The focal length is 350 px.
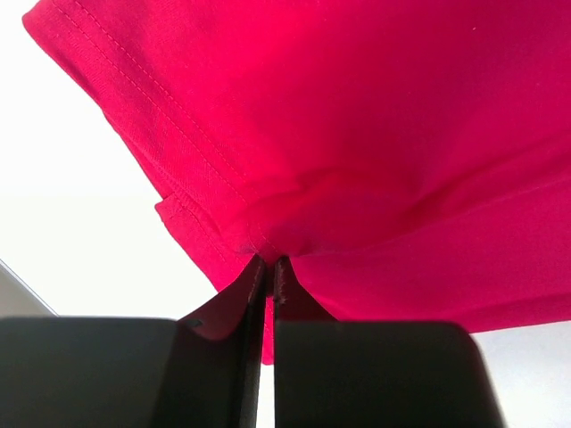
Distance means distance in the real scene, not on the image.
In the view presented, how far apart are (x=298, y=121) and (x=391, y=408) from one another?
113 millimetres

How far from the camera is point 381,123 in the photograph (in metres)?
0.123

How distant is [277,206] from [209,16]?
7.2 cm

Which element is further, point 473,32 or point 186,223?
point 186,223

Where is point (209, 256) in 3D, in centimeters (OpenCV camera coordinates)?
(-3.7, 1.9, 16.9)

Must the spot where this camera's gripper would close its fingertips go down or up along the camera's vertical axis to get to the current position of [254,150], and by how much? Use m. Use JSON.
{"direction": "up", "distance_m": 0.043}

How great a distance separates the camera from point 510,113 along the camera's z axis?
114 millimetres

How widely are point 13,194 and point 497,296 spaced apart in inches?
9.76

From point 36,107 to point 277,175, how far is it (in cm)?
11.4

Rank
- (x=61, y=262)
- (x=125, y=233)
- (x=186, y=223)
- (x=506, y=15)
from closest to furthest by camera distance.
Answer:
(x=506, y=15)
(x=186, y=223)
(x=125, y=233)
(x=61, y=262)

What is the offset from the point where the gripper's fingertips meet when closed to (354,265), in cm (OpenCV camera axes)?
(3.7, 0.4, 0.5)

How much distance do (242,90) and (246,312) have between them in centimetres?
8.3

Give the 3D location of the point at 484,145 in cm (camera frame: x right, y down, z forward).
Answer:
(7.0, -2.5, 12.1)

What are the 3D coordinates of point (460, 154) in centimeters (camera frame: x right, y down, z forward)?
(6.3, -2.2, 12.4)

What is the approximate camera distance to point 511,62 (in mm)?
106

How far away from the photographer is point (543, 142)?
117 millimetres

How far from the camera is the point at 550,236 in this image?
133 millimetres

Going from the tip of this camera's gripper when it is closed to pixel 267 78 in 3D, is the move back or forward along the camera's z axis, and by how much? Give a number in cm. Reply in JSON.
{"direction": "back", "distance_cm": 2.5}

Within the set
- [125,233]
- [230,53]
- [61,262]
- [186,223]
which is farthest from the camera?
[61,262]

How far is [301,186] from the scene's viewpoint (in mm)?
141

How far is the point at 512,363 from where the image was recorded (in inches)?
6.94

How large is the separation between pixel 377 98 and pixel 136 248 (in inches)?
5.72

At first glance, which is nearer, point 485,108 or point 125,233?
point 485,108

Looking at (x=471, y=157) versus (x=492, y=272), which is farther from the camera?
(x=492, y=272)

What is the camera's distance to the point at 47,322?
34 mm

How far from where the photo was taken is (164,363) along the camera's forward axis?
0.032 m

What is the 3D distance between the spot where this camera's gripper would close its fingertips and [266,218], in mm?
17
